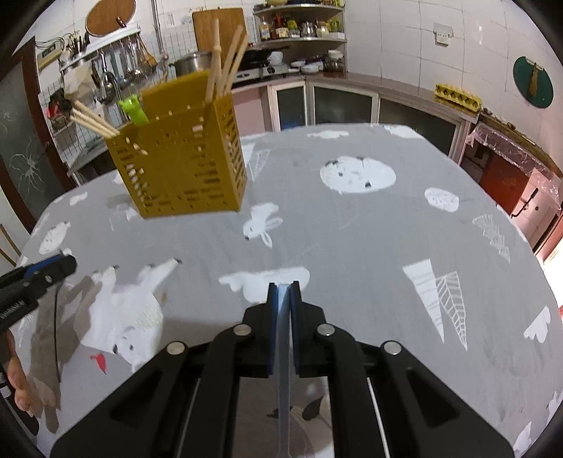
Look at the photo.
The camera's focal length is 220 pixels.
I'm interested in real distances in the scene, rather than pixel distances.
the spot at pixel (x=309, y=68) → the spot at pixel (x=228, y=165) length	1.566 m.
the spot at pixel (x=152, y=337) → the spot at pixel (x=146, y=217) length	0.181 m.
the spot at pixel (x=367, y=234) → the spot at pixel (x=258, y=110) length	1.294 m.
